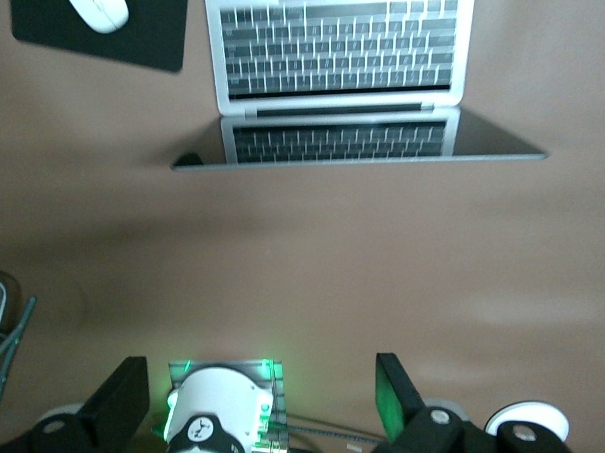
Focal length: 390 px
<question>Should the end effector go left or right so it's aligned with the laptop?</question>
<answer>right</answer>
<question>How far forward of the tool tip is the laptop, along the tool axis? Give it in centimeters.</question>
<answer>32 centimeters</answer>
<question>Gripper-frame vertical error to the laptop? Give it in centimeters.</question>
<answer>22 centimeters up</answer>
